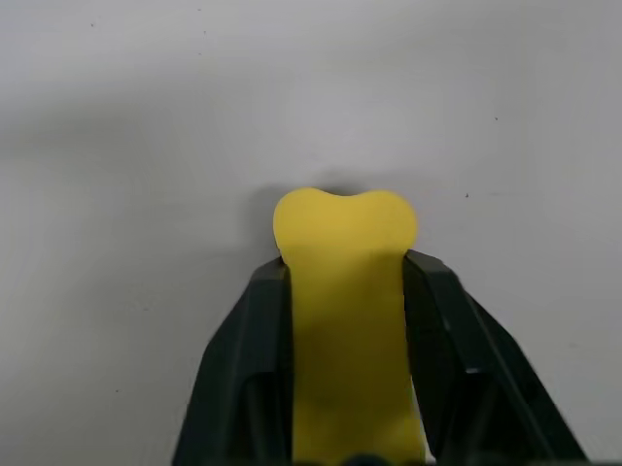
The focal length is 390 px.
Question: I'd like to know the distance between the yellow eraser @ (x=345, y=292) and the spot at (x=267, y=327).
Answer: Straight line: 2.7 cm.

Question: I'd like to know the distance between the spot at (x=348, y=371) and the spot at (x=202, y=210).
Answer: Straight line: 5.8 cm.

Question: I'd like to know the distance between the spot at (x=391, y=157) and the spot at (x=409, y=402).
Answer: Straight line: 6.6 cm.

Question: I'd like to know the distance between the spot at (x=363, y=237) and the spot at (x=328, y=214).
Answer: Straight line: 1.0 cm.

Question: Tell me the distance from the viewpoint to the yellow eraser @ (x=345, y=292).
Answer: About 8.9 cm.

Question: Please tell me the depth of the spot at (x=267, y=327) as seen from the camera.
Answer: It's roughly 6.7 cm from the lens.

